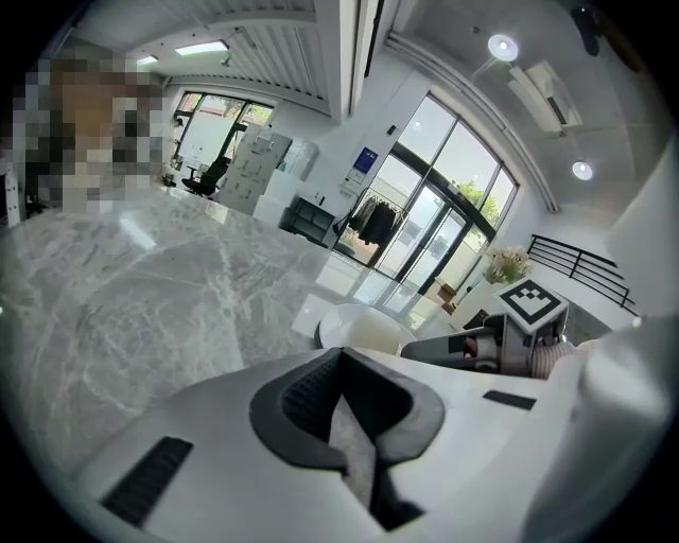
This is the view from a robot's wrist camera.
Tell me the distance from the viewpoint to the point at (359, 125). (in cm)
Around 234.1 cm.
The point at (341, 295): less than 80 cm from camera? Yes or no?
Yes.
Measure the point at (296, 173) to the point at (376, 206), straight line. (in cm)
Around 147.3 cm.
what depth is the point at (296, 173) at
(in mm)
Around 2373 mm.
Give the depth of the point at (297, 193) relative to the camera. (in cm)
Around 250.5 cm.
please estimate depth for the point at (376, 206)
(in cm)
Around 269.1 cm.
